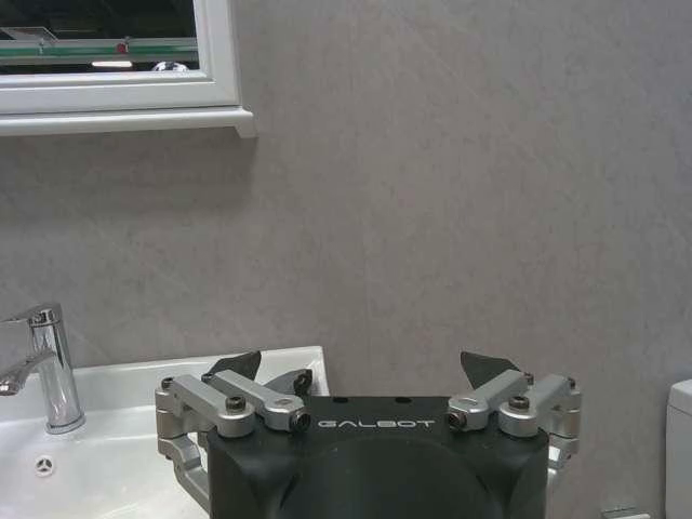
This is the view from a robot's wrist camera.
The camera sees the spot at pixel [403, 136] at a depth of 72.7 cm.
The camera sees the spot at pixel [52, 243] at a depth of 67.4 cm.
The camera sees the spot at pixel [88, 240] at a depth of 68.0 cm.
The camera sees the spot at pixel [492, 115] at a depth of 74.2 cm.
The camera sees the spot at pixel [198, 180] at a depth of 69.3 cm.
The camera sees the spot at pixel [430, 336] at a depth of 76.6 cm.
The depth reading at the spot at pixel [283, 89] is 69.7 cm.
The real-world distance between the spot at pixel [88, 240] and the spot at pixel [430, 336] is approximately 60.3 cm.
